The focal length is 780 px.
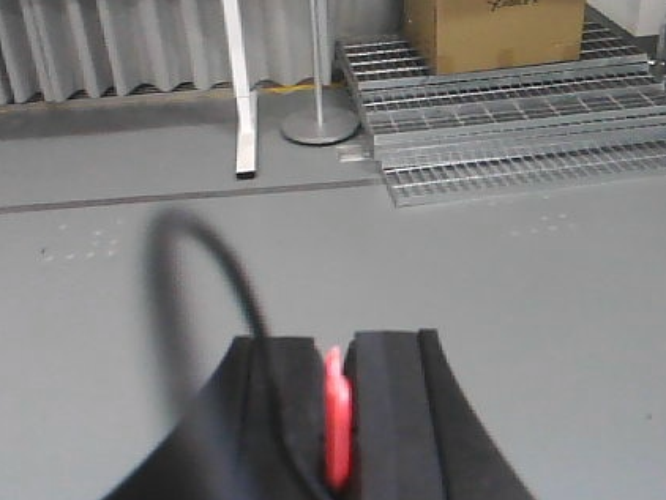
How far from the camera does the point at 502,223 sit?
2074 mm

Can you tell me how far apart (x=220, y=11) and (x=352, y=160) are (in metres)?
0.816

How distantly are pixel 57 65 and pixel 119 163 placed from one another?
1.959ft

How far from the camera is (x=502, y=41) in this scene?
2.398m

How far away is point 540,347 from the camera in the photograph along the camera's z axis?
1.665 meters

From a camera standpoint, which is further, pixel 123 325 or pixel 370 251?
pixel 370 251

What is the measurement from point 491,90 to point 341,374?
2435 mm

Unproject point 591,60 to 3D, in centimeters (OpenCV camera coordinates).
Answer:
(83.1, -61.0, 247.8)

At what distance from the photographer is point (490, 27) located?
2365mm

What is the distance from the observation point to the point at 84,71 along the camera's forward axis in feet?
9.237

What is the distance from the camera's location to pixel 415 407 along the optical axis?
4.19 inches

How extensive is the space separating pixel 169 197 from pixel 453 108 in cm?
90.2

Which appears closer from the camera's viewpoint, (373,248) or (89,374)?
(89,374)

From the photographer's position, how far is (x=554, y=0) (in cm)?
235.5

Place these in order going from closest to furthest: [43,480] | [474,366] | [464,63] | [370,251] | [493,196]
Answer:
[43,480] < [474,366] < [370,251] < [493,196] < [464,63]

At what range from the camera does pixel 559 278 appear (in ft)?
6.123

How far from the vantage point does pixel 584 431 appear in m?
1.475

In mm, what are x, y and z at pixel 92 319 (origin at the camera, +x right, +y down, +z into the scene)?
(-556, 159, 1825)

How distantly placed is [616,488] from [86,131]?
2054 millimetres

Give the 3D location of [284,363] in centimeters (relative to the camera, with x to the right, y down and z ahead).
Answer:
(-0.7, 1.6, 11.4)

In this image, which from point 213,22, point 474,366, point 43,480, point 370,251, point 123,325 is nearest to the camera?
point 43,480

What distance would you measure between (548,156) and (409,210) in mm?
507

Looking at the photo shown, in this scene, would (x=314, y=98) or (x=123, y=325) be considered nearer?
(x=123, y=325)
